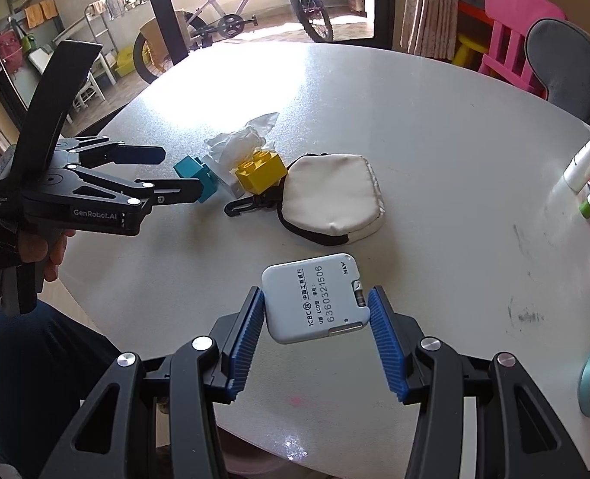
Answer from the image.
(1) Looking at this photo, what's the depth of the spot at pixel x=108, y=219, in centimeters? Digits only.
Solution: 12.4
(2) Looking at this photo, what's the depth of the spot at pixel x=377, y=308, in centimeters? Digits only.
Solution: 10.5
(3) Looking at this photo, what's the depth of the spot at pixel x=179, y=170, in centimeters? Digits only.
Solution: 21.3
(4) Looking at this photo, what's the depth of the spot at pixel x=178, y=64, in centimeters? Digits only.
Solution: 46.5
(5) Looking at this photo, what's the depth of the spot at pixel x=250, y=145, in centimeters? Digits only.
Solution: 22.1
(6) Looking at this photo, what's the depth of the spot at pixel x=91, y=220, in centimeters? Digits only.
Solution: 11.9
